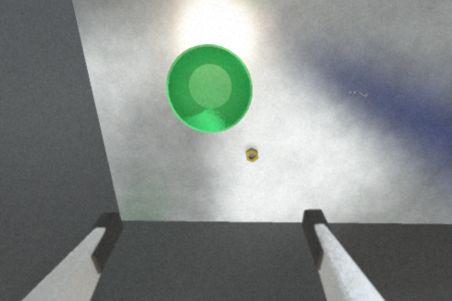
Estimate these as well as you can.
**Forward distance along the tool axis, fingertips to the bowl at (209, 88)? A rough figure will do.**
29 centimeters.

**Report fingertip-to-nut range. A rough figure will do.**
31 centimeters.

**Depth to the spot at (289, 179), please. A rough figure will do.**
47 centimeters.

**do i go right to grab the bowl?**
No.

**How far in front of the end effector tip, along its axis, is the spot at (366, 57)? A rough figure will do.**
31 centimeters.

